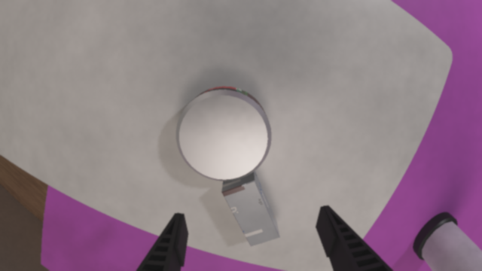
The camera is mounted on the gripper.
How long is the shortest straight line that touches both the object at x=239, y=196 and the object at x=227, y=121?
0.6 cm

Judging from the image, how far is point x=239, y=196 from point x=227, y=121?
7.5 cm

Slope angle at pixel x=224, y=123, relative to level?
0°

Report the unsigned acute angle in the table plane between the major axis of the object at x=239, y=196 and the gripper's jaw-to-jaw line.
69°

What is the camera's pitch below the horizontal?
72°

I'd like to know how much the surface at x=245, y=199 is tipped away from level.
0°

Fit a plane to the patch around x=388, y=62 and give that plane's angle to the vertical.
90°

